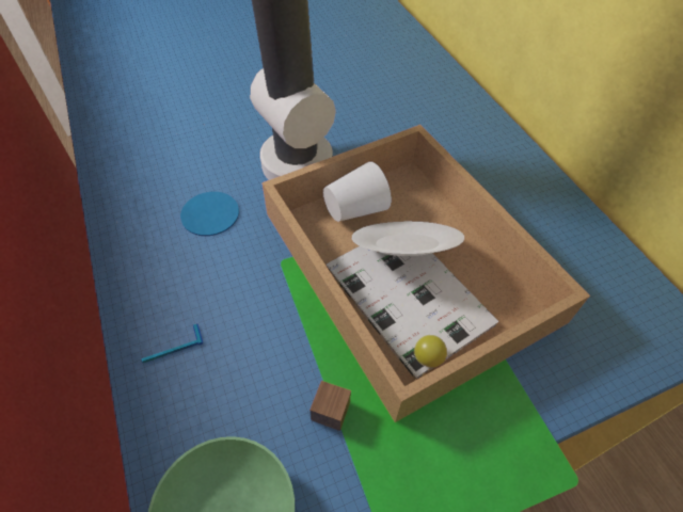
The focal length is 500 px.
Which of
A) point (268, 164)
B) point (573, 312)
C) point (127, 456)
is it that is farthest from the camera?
point (268, 164)

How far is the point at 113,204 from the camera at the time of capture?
0.854 m

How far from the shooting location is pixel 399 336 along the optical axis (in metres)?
0.693

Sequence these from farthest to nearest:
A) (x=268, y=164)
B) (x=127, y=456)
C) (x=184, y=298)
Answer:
(x=268, y=164)
(x=184, y=298)
(x=127, y=456)

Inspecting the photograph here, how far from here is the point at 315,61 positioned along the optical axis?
1115 millimetres

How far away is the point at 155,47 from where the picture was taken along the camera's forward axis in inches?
44.88

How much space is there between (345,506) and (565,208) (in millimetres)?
604

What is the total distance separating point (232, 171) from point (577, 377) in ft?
2.137

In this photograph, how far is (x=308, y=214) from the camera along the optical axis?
0.838m

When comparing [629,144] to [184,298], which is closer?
[184,298]

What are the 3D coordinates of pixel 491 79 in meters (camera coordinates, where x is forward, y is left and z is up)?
(1.082, -0.326, 0.384)

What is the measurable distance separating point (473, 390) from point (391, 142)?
425 mm

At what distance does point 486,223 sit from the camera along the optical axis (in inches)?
31.03

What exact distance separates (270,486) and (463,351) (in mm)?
308

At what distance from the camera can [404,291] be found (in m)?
0.737

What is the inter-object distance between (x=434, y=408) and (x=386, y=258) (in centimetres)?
23.6

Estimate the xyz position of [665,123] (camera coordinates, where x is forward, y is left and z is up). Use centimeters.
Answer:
(73.6, -47.9, 19.6)

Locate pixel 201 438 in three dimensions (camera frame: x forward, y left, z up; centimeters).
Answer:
(62.3, 17.5, -22.9)

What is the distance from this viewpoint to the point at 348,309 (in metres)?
0.647

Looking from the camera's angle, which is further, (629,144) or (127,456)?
(629,144)

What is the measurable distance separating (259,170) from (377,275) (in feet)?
1.036

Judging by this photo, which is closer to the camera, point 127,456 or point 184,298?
point 127,456

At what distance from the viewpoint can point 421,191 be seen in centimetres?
87.4
